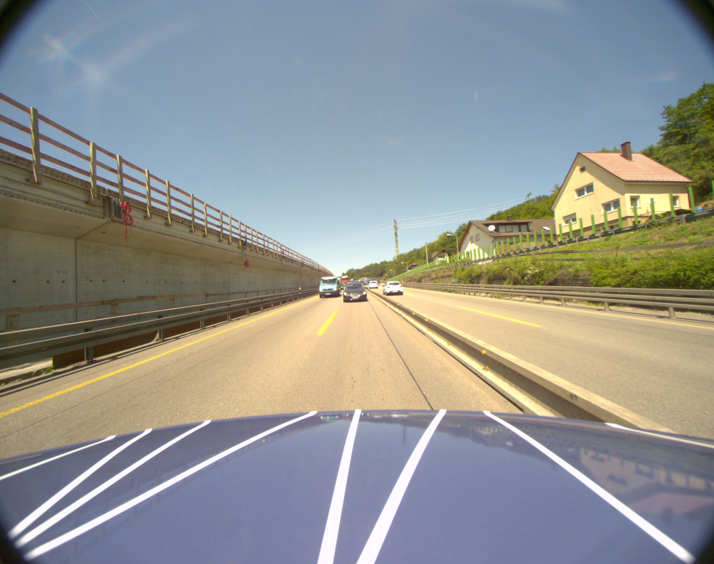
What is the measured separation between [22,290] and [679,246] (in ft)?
77.9

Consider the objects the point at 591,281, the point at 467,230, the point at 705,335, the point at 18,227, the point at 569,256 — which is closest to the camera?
the point at 705,335

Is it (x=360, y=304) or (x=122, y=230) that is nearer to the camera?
(x=122, y=230)

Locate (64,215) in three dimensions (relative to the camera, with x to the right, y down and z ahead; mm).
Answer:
(-8485, -2007, 7240)

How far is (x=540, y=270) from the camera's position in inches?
604

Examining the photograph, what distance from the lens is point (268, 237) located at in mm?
23651

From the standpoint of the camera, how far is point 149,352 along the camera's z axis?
21.8 ft

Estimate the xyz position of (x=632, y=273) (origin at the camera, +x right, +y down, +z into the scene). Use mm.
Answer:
(11278, -472, 10302)

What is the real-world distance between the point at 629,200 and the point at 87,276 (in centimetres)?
4061

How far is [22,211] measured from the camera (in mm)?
6416

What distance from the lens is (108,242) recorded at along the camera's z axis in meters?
9.23

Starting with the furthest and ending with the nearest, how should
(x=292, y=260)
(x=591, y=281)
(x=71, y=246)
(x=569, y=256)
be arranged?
(x=292, y=260)
(x=569, y=256)
(x=591, y=281)
(x=71, y=246)

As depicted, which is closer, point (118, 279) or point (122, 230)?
point (122, 230)

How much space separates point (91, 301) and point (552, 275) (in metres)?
21.1

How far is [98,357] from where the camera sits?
6238 millimetres

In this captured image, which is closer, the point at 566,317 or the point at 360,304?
the point at 566,317

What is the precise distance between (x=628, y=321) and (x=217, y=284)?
796 inches

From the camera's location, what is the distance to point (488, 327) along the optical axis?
8124 millimetres

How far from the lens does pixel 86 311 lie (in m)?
7.06

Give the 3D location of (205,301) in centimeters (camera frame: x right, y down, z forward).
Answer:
(-936, 104, 1540)

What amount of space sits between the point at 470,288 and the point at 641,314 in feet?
37.9

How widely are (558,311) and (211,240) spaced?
59.4ft

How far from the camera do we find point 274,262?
2562 centimetres
